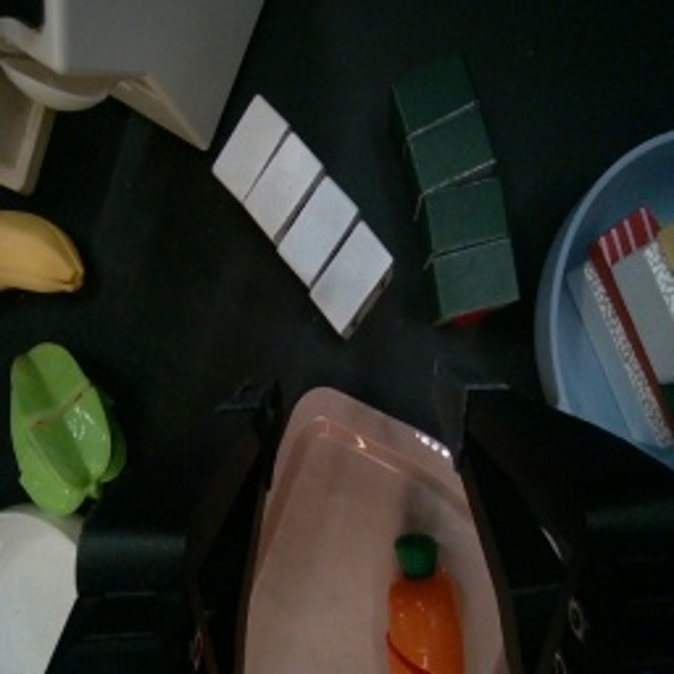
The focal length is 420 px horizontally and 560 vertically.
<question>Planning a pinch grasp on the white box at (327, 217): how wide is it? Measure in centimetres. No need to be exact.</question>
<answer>2 cm</answer>
